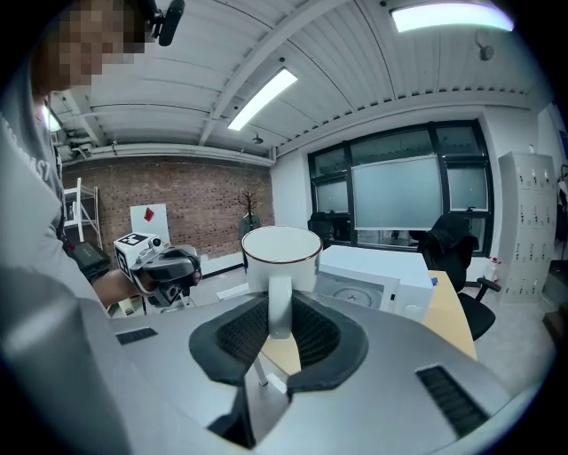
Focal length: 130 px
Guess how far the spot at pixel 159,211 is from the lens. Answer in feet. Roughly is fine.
5 ft
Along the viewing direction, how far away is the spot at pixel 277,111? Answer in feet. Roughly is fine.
6 ft
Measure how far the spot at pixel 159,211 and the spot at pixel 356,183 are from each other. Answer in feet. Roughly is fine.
12 ft
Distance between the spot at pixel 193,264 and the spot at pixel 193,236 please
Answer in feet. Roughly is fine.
9 ft
